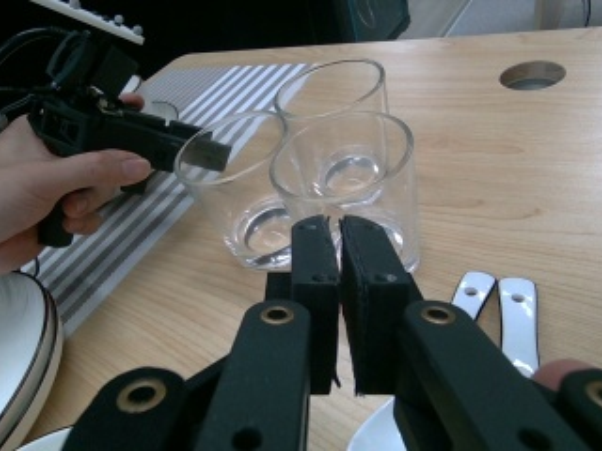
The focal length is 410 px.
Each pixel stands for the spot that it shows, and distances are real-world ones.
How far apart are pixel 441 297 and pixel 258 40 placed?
1.452m

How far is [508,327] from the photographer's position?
0.622 ft

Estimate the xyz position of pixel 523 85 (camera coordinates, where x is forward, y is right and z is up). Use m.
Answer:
(0.353, 0.193, 0.122)

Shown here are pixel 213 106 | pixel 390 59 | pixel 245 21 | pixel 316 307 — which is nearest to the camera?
pixel 316 307

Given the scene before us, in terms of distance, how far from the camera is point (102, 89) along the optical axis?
0.257m

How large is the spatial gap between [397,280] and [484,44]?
424 mm

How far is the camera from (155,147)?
0.892 feet

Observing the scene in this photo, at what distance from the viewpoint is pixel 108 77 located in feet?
0.837

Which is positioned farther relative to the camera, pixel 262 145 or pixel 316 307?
pixel 262 145

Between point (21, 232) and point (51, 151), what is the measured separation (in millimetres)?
56

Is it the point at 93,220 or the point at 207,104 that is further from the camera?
the point at 207,104

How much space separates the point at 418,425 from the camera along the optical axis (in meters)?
0.070

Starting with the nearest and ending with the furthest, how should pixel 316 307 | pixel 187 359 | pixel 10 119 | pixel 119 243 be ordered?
pixel 316 307, pixel 187 359, pixel 10 119, pixel 119 243

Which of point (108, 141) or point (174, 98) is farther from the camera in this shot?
point (174, 98)

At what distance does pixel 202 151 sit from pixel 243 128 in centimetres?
3.2

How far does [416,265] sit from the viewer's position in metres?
0.242

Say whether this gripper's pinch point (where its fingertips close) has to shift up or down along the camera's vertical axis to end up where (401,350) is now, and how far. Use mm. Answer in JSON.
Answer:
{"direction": "down", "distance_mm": 17}

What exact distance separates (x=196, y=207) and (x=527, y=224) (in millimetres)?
255

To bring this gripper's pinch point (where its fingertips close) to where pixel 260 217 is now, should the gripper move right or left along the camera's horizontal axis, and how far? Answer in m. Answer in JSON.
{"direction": "left", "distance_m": 0.033}

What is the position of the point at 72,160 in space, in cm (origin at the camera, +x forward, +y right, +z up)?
(24.8, -14.0, 4.0)

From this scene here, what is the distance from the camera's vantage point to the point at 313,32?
4.648ft

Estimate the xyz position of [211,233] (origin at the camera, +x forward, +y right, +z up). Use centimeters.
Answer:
(32.6, -7.1, -0.7)

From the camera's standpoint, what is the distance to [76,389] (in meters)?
0.257

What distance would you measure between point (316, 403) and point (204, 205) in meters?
0.127

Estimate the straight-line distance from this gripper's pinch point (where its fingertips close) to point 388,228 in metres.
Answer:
0.098

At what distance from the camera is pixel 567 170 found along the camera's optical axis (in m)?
0.264

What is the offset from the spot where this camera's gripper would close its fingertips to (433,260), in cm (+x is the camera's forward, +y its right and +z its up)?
(13.4, 7.1, -1.4)
